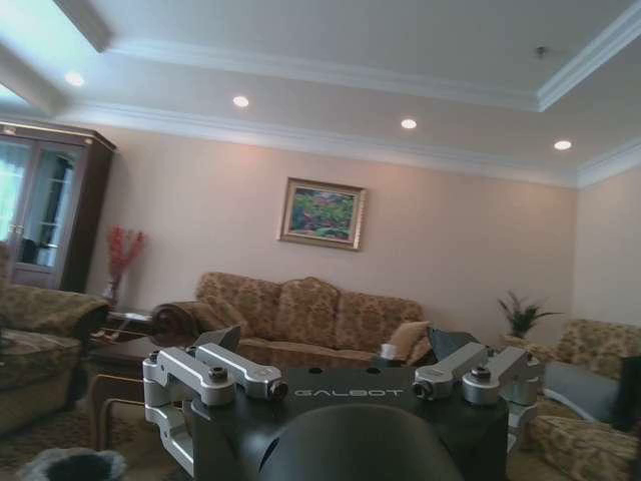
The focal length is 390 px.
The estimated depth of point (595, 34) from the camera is 2.32 metres.
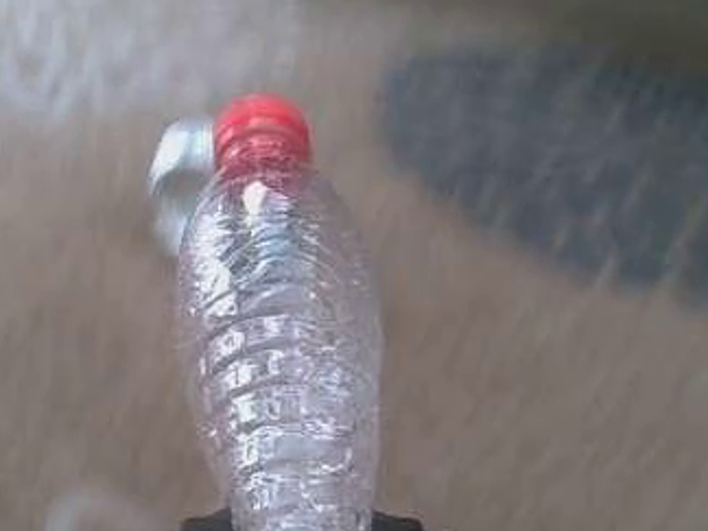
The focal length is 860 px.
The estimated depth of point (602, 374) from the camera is 0.42 metres.
